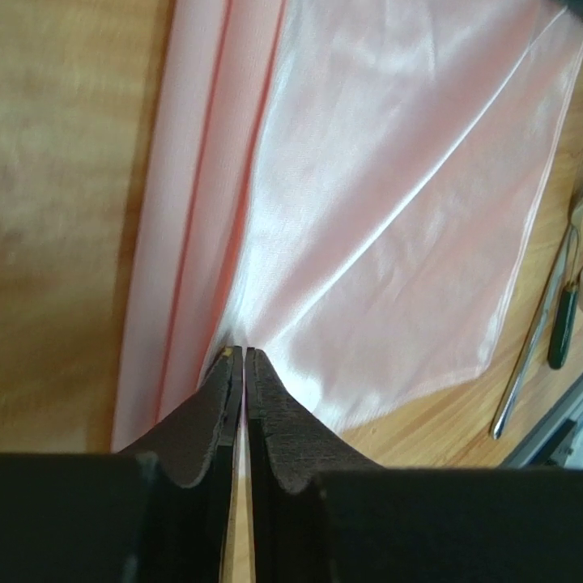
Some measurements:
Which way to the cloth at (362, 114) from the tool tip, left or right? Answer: From what I can see, right.
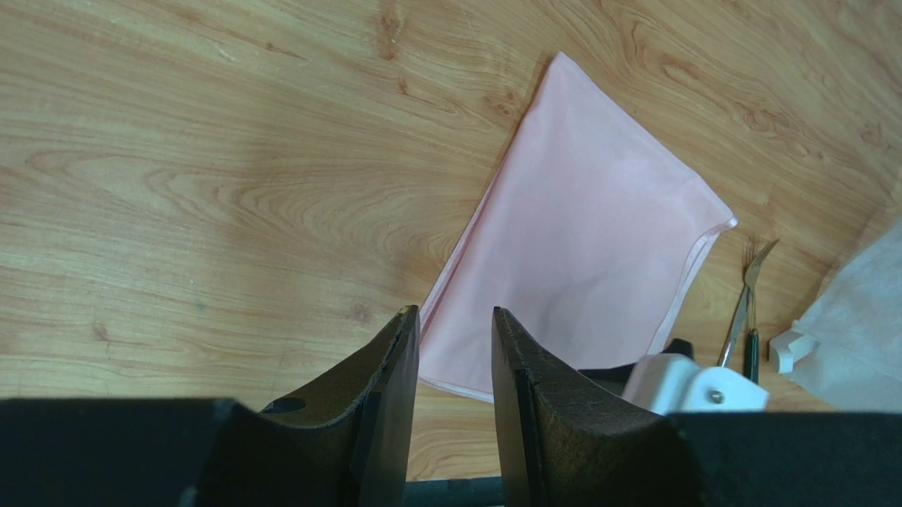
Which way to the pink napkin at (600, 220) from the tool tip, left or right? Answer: From what I can see, right.
